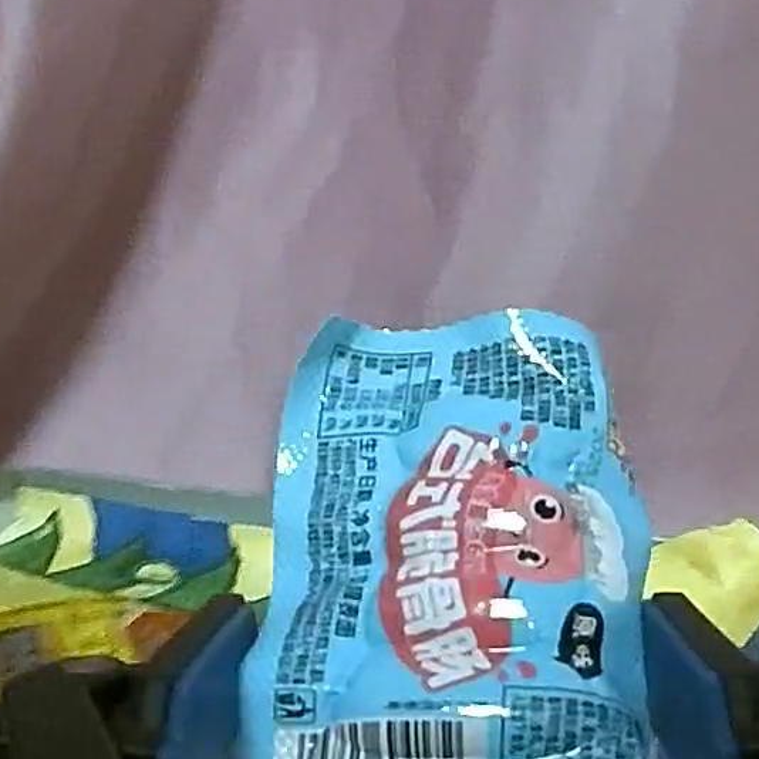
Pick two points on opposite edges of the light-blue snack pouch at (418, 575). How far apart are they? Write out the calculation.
Real size ≈ 4.8 cm
Edge pixels: (274, 569), (641, 585)
Size in pixels = √((641 − 274)² + (585 − 569)²) = 367 px
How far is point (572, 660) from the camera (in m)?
0.125
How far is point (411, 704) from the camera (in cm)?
12.1
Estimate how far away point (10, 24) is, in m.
0.421
